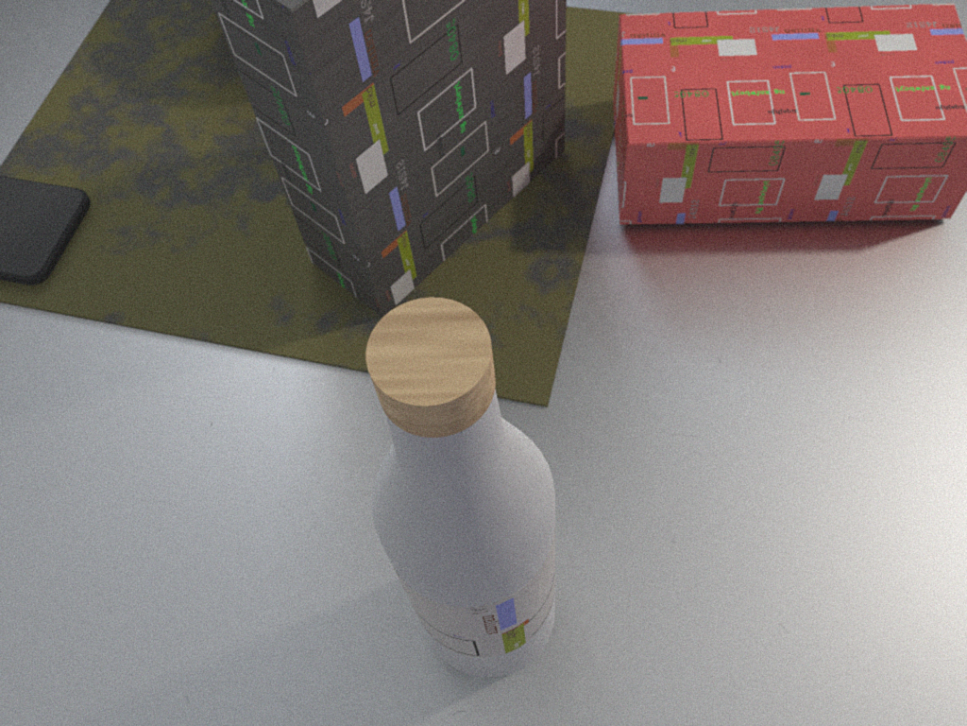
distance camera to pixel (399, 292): 495 mm
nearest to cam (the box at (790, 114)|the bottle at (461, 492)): the bottle
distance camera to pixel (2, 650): 422 mm
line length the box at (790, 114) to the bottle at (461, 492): 312 mm
